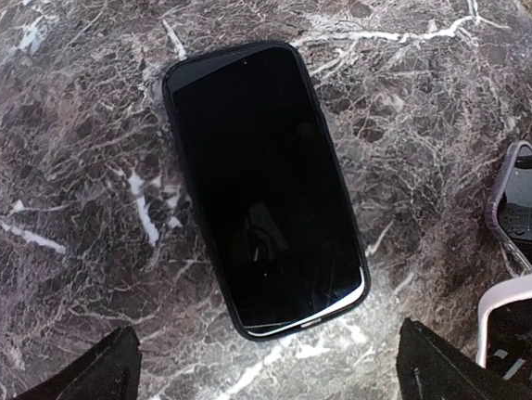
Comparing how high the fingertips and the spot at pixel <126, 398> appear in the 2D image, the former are higher.
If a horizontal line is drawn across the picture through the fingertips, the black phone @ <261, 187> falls above it.
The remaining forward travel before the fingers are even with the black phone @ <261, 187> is 3 inches.
